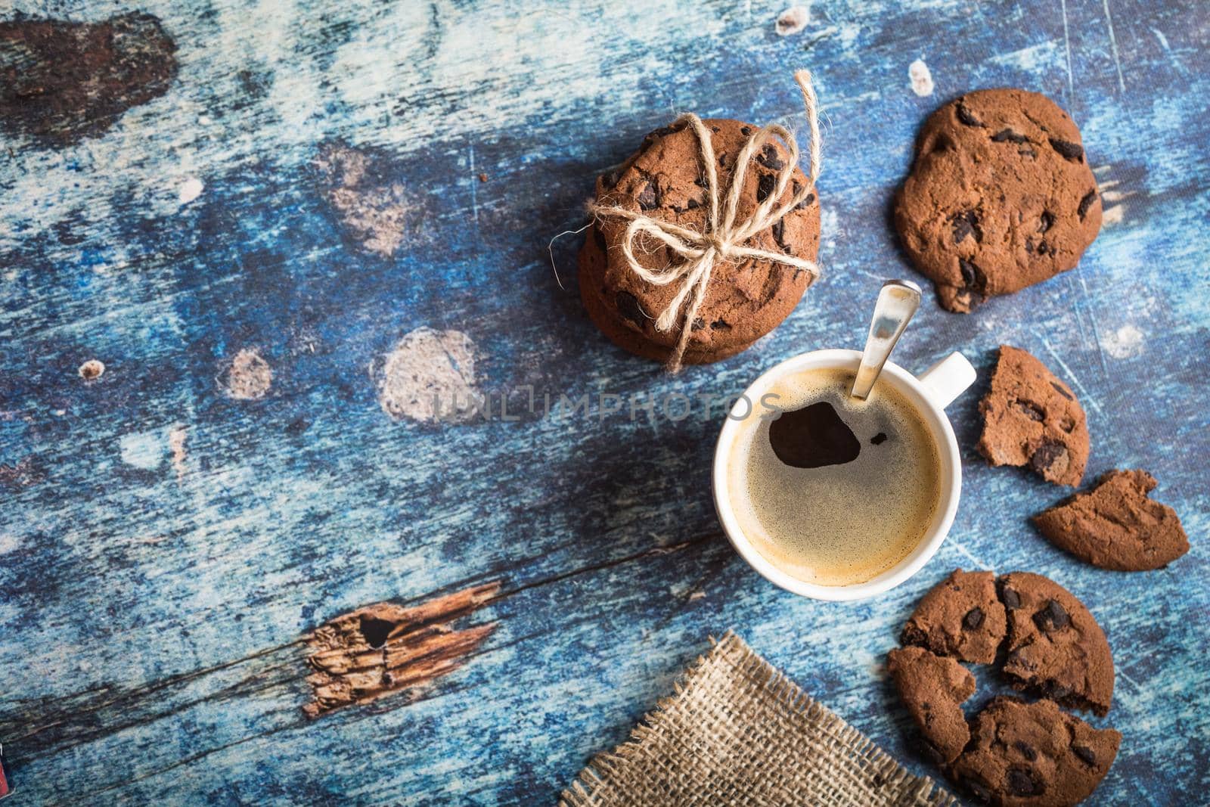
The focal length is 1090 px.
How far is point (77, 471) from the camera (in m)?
0.38
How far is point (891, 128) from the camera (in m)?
0.38
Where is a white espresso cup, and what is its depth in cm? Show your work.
Position in the image: (929, 411)
Edges: (735, 546), (974, 379)
Span in the image = √((974 − 735)² + (546 − 379)²) = 292 px
Actual span ≈ 8.7 cm
Depth = focal length × actual span / span in the image = 1090 × 8.7 / 292 = 32.5 cm
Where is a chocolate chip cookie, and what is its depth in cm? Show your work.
Position in the image: (687, 206)
Edges: (614, 341), (780, 145)
Span in the image = √((780 − 614)² + (341 − 145)²) = 257 px
Actual span ≈ 7.9 cm
Depth = focal length × actual span / span in the image = 1090 × 7.9 / 257 = 33.5 cm
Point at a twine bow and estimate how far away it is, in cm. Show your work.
Position in the image: (717, 223)
Edges: (656, 329), (816, 102)
Span in the image = √((816 − 656)² + (329 − 102)²) = 278 px
Actual span ≈ 8.2 cm
Depth = focal length × actual span / span in the image = 1090 × 8.2 / 278 = 32.2 cm
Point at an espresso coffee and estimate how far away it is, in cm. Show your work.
Position in the image: (834, 478)
Edges: (759, 401), (907, 553)
Span in the image = √((907 − 759)² + (553 − 401)²) = 212 px
Actual span ≈ 6.5 cm
Depth = focal length × actual span / span in the image = 1090 × 6.5 / 212 = 33.4 cm
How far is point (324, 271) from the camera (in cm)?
38.0
